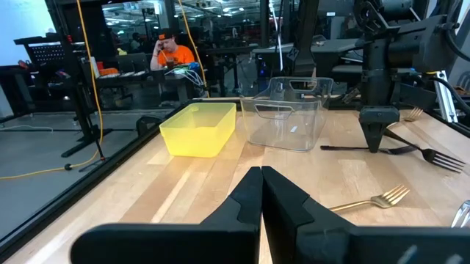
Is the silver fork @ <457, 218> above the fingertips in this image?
Nope
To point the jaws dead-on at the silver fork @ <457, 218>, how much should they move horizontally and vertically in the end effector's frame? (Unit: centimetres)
Right 24.9 centimetres, then down 13.2 centimetres
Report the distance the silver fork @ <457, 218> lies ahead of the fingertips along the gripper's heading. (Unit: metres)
0.131 metres
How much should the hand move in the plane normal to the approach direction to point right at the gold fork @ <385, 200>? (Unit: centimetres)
Right 19.9 centimetres, then down 14.5 centimetres
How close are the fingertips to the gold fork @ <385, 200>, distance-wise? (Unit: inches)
12.1 inches
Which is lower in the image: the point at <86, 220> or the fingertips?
The point at <86, 220>
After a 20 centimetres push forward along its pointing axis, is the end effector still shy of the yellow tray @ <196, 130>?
Yep
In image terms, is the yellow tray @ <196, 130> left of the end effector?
Yep
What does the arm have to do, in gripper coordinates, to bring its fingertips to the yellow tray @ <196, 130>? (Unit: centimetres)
Left 9.1 centimetres, then down 9.7 centimetres, then forward 34.5 centimetres
